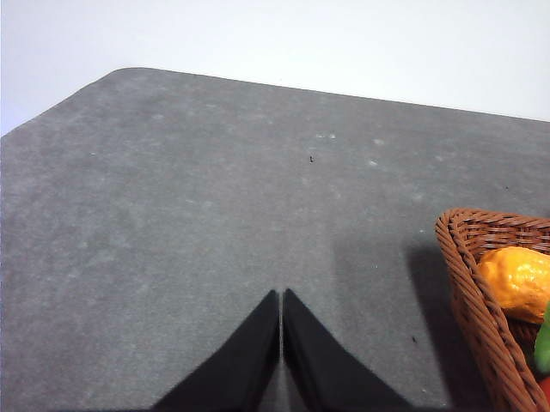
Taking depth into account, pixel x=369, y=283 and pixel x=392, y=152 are 26.8 centimetres apart.
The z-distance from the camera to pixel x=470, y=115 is 71.1 centimetres.
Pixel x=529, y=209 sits 44.0 centimetres from the camera.
